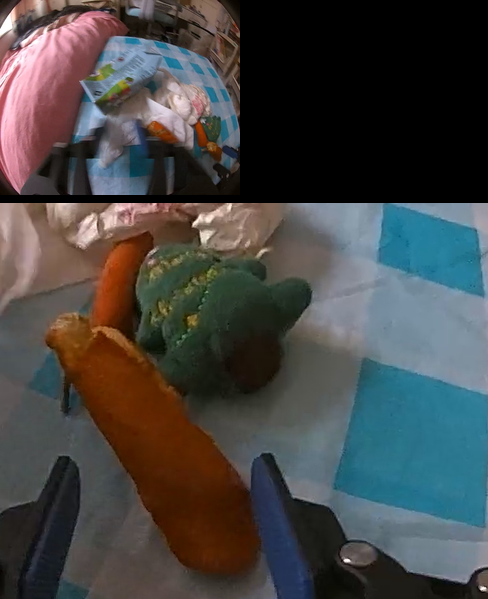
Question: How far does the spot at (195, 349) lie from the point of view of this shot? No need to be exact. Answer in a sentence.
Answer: The depth of the spot at (195, 349) is 15 cm.

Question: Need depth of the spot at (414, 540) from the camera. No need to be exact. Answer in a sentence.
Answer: From where the picture was taken, the spot at (414, 540) is about 14 cm away.

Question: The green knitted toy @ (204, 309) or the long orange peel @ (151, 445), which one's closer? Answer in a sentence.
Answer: Comparing the long orange peel @ (151, 445) with the green knitted toy @ (204, 309), the nearer to the camera is the long orange peel.

